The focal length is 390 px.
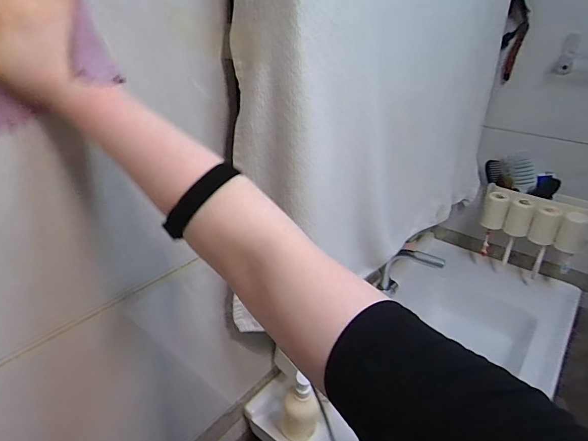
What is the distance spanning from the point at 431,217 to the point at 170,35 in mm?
815

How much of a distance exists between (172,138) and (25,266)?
0.238 meters

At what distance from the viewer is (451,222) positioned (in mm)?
1419

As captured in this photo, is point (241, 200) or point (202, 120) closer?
point (241, 200)

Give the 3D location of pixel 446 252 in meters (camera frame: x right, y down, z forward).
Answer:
(0.560, 0.116, 1.458)

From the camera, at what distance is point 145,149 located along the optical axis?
34.6cm

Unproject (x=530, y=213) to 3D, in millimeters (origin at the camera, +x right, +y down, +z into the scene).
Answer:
(688, -21, 1155)

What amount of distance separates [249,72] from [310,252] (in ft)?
0.982

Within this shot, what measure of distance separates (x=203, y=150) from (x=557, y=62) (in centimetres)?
112.8

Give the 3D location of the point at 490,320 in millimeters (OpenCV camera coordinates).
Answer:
(612, 312, 1238)

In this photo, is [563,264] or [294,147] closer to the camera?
[294,147]

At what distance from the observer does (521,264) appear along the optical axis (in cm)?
129.6

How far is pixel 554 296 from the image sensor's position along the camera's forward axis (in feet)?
4.173

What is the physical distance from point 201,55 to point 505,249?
3.829 ft

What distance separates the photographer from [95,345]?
56.6cm

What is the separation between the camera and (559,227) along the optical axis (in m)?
1.116

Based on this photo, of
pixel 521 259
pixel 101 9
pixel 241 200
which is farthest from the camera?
pixel 521 259

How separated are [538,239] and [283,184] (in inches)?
37.48

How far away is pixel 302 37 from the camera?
0.484 m

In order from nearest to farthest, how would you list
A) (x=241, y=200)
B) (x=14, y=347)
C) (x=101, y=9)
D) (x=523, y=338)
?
(x=241, y=200), (x=101, y=9), (x=14, y=347), (x=523, y=338)

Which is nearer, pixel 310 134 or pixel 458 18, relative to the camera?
pixel 310 134

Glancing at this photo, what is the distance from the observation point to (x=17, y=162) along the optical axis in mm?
388

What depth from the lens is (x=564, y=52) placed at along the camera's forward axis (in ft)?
3.386
